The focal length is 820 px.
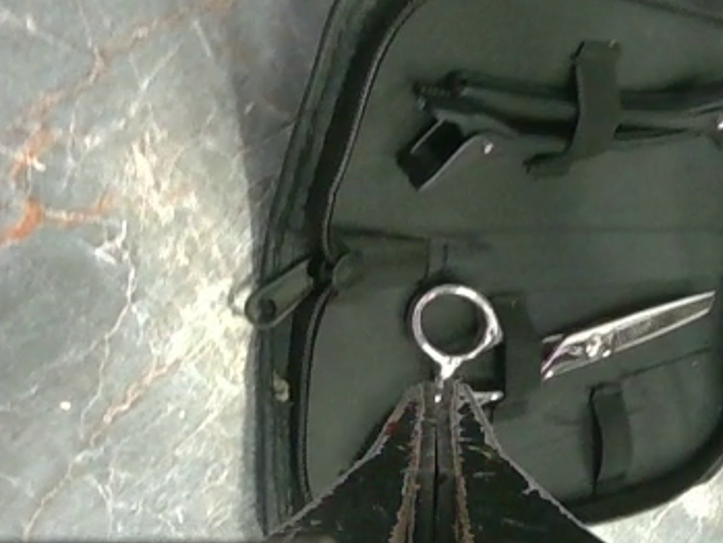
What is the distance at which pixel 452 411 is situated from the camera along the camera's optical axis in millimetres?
125

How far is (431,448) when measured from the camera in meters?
0.108

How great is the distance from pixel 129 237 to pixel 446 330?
101 mm

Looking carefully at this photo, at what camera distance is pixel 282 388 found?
0.233 meters

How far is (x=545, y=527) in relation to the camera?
0.264 ft

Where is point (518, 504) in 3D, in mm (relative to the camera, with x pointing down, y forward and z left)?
(26, 87, -17)

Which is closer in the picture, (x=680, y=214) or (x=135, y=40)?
(x=135, y=40)

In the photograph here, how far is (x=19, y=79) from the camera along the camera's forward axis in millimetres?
188

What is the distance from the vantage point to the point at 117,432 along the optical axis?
0.694 ft

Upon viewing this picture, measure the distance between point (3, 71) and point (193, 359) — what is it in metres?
0.082

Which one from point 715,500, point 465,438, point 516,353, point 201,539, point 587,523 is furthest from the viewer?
point 715,500

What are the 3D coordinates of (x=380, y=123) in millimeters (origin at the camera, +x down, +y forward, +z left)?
(-37, 204, -5)

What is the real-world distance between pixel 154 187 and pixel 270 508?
0.098 m

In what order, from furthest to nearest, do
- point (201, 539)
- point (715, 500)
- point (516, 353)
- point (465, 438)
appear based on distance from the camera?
point (715, 500)
point (516, 353)
point (201, 539)
point (465, 438)

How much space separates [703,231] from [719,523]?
14.6 cm

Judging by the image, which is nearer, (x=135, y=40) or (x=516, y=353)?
(x=135, y=40)

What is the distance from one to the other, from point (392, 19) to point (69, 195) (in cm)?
8.6

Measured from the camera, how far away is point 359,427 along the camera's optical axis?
24.9cm

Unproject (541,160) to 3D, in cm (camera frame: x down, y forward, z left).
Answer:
(-3.3, 23.9, -5.4)

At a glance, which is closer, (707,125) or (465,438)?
(465,438)

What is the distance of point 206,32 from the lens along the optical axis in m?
0.207

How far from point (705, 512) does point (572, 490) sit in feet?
0.322

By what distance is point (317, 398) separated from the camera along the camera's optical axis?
0.240 meters
